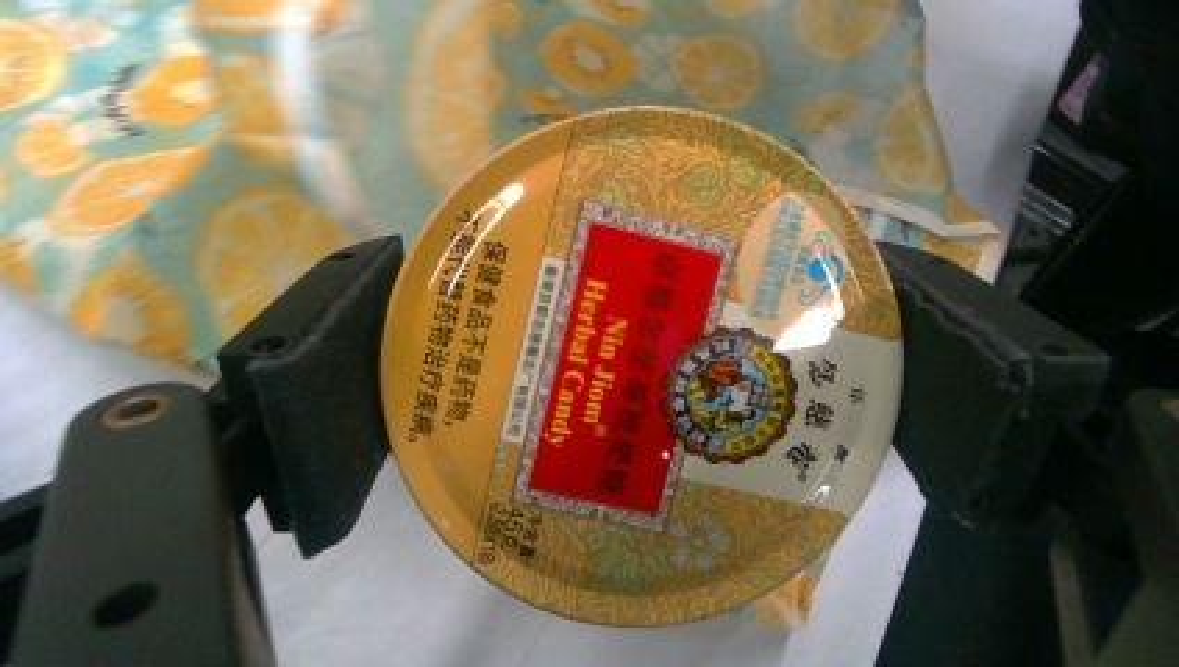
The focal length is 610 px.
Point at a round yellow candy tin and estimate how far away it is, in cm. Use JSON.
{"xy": [640, 357], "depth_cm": 7.4}
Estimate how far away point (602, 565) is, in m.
0.075
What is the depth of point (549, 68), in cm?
29.3
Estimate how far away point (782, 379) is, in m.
0.075
